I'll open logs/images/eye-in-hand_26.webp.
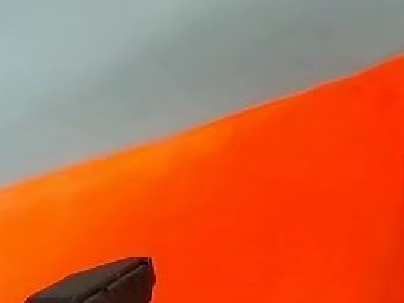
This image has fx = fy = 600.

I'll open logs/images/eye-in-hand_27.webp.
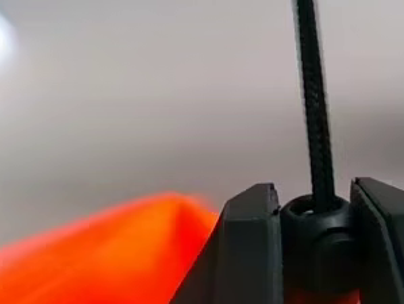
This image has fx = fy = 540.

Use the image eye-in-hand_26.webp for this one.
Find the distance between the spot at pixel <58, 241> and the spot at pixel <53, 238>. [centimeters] 0.3 cm
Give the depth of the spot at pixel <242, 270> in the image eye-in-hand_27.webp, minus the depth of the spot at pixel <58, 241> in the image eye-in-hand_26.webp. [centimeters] -10.5 cm
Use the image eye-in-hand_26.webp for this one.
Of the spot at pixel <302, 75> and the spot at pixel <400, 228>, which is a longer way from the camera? the spot at pixel <302, 75>
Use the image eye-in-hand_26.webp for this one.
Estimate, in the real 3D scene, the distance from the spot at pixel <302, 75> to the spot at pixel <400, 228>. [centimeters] 5.7 cm
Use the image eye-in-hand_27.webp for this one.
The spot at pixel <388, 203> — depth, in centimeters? 8.0 cm
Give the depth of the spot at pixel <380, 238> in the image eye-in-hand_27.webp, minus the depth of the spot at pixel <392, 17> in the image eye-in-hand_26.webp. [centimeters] -7.2 cm
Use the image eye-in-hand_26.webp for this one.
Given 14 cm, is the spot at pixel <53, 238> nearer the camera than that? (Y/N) N
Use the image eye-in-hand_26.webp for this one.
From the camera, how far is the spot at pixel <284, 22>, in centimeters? 16.6 cm
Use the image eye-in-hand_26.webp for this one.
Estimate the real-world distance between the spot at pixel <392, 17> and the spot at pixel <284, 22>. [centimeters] 3.1 cm
